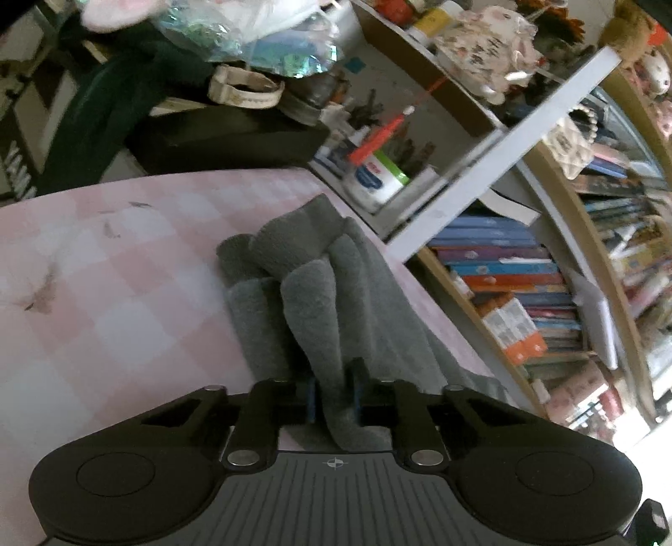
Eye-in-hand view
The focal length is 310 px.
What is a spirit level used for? A spirit level is used to check whether a surface is perfectly horizontal or vertical.
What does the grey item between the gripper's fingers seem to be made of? It seems to be made of a soft, fuzzy fabric.
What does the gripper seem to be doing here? It seems to be handling a piece of cloth on a table, perhaps to fold or move it.
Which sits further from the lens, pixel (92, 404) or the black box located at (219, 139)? the black box located at (219, 139)
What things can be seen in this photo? There is a black gripper, a bunched grey cloth, a pink and white checked table covering, a black box, and shelves with books and various small items.
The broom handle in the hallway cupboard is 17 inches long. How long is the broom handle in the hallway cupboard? The broom handle is 17 inches long.
